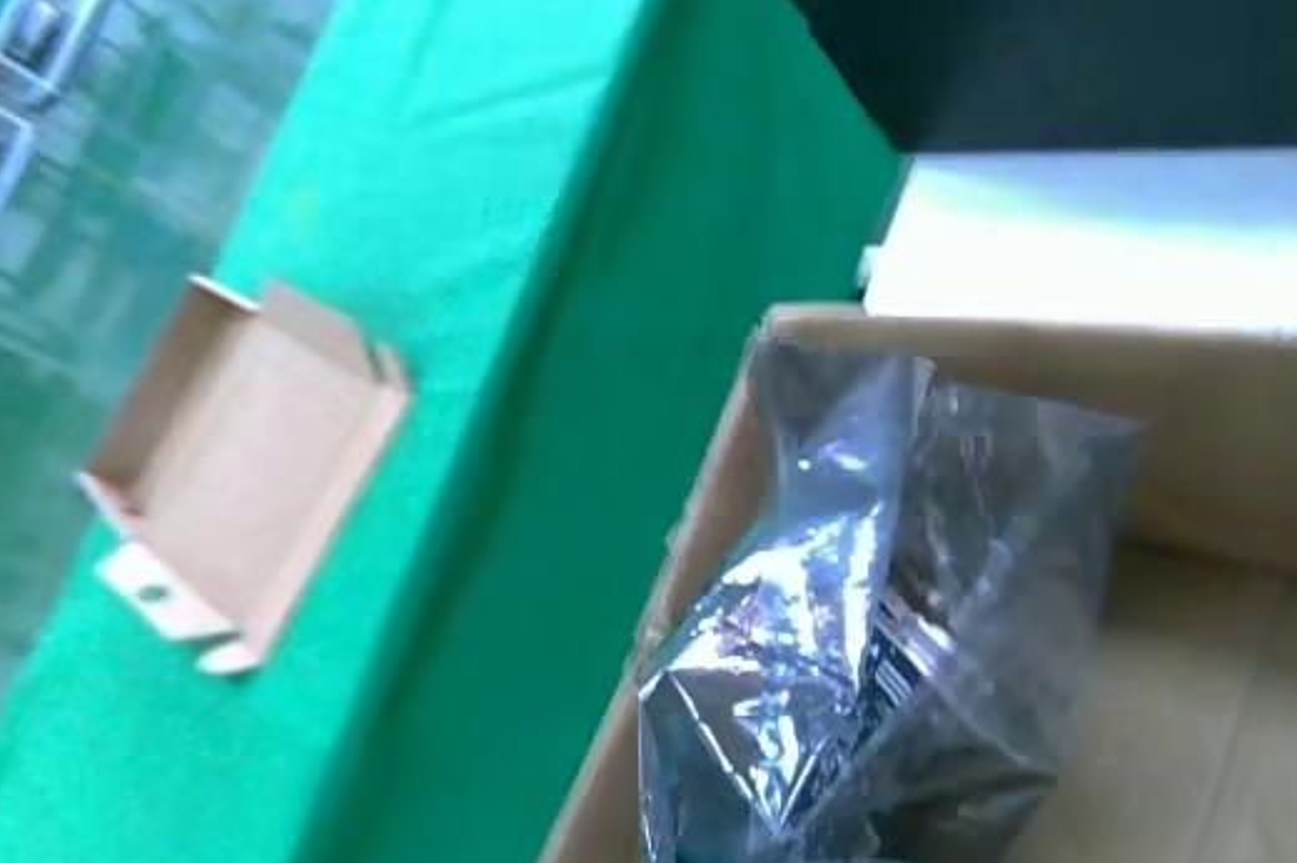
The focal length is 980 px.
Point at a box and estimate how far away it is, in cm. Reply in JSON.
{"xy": [243, 445], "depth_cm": 85.0}
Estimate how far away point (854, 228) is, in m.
0.91
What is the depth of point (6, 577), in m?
3.81
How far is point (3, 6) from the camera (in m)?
5.55
